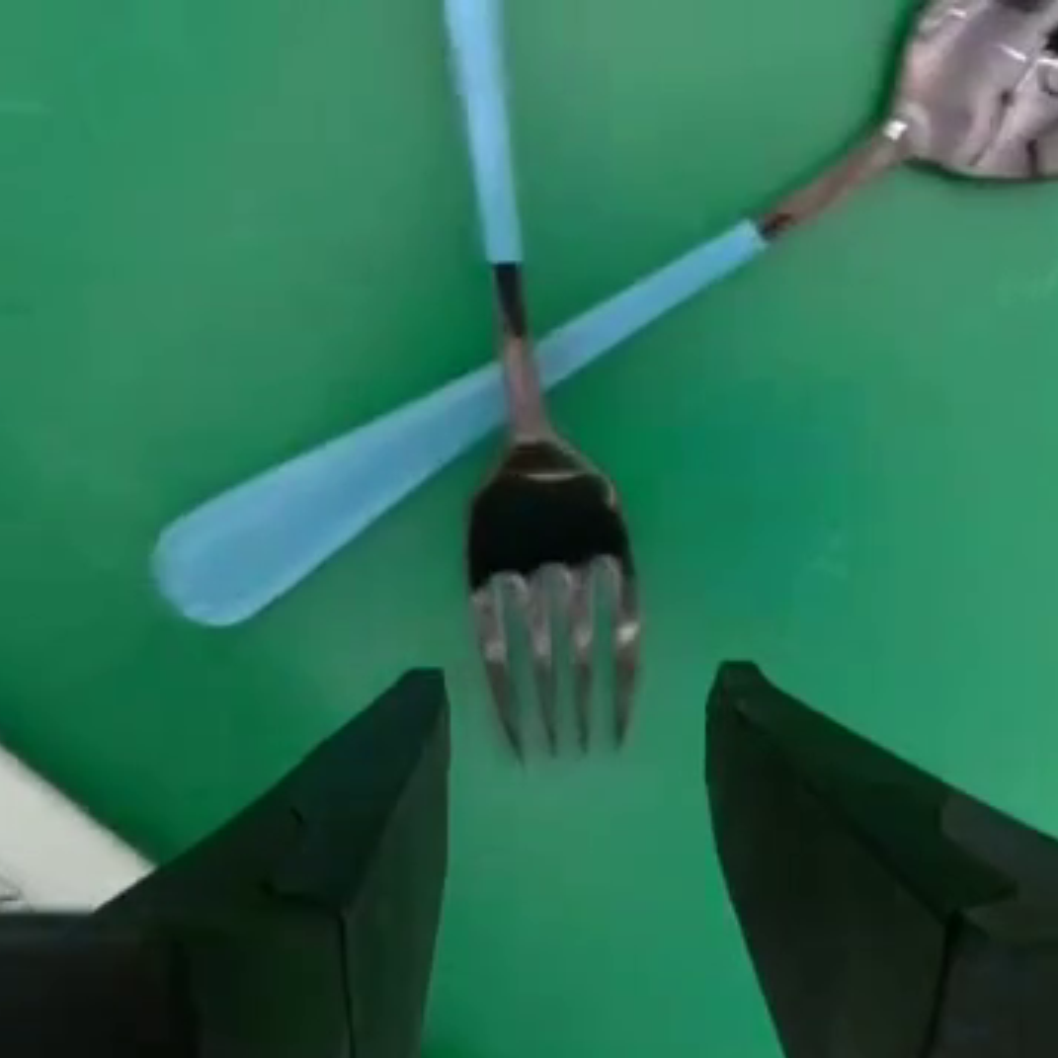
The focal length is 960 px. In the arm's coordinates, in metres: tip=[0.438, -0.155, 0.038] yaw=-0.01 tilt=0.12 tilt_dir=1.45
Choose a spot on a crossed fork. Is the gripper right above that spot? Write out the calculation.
Crossed fork: at (543, 579)
Where the gripper would land: (543, 622)
Error right in the picture: about 0.000 m
Error up in the picture: about 0.007 m
Picture right, in the arm's axes = (cos(yaw), sin(yaw)) = (cos(-0.01), sin(-0.01)) = (1.000, -0.010)
Picture up, in the arm's axes = (-sin(yaw), cos(yaw)) = (0.010, 1.000)
Move = error right * picture right + error up * picture up = 0.000 * (1.000, -0.010) + 0.007 * (0.010, 1.000) = (0.000, 0.007) m
New position = tip + move = (0.438, -0.155) + (0.000, 0.007) = (0.438, -0.148) m
Distance to move = sqrt(0.000^2 + 0.007^2) = 0.007 m
Lined up (within 0.02 m)? 0.007 < 0.02, so yes
